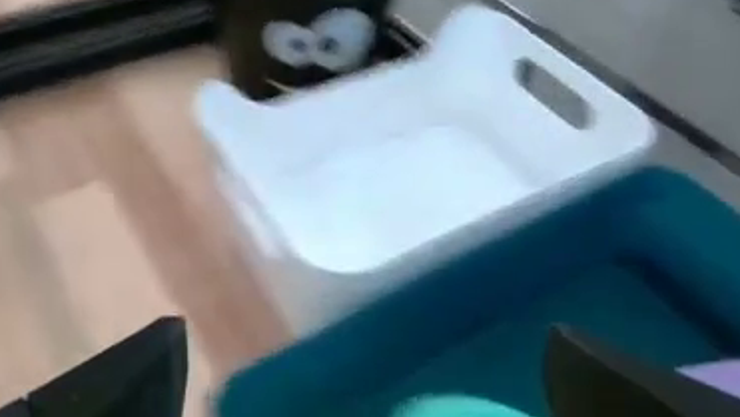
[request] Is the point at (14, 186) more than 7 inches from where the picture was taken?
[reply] Yes
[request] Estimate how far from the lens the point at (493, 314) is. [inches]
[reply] Roughly 12.7 inches.
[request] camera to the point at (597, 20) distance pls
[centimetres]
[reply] Depth: 237.1 centimetres.
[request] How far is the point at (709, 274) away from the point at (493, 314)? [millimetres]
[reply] About 104 millimetres.
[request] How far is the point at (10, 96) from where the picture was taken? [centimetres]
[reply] 42.1 centimetres, roughly.
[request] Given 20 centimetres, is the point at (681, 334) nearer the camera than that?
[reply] No
